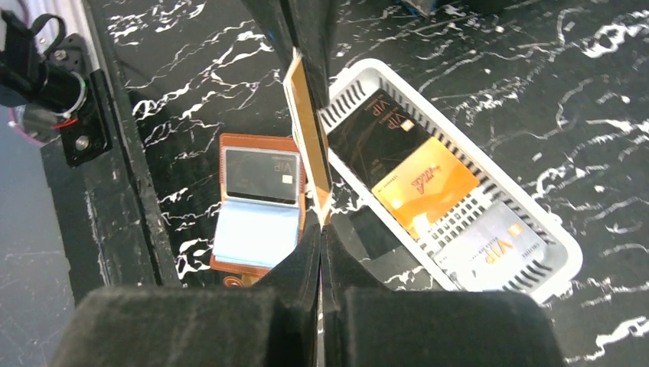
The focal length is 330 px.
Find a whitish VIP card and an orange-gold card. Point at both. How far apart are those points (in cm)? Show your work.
Whitish VIP card: at (499, 245), depth ≈ 30.8 cm
Orange-gold card: at (431, 181), depth ≈ 33.2 cm
Difference across the image ≈ 8.2 cm
Depth difference = 33.2 − 30.8 = 2.4 cm
Total distance = √(difference across the image² + depth difference²) = √(8.2² + 2.4²) = 8.5 cm
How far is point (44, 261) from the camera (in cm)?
44.3
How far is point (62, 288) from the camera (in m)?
0.430
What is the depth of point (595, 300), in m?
0.296
